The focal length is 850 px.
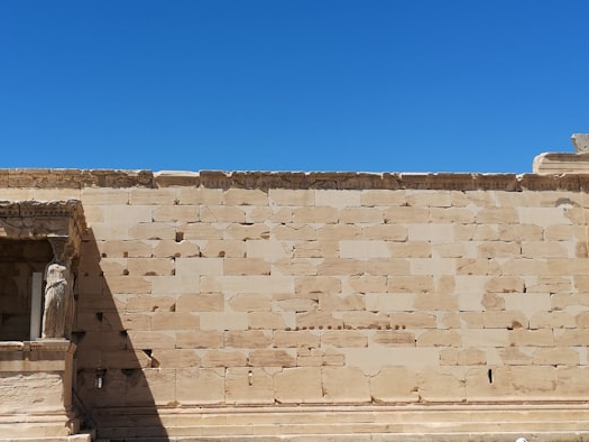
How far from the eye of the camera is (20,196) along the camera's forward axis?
56.1ft

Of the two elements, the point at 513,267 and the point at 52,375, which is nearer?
the point at 52,375

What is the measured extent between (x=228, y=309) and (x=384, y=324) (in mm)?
3259

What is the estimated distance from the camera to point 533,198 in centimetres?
1912

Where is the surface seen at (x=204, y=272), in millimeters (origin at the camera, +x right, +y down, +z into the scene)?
(-1846, 1045, 17399)

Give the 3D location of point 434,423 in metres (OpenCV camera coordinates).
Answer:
(2.71, 3.94, 17.11)

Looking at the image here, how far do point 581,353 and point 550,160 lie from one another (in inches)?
165

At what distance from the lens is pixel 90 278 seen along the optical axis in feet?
55.9

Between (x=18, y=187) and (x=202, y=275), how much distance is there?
166 inches

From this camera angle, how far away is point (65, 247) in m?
14.8

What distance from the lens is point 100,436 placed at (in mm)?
15900

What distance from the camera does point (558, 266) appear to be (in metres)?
18.9

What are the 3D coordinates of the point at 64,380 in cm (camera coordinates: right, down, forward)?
(-386, 269, 1416)

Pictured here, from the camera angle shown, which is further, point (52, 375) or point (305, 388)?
point (305, 388)

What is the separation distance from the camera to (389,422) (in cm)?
1704

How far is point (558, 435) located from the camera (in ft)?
56.1

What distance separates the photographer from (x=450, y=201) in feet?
61.4

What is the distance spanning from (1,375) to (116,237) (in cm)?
424

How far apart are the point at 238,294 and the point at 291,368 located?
5.98 feet

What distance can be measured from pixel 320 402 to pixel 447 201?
5099 millimetres
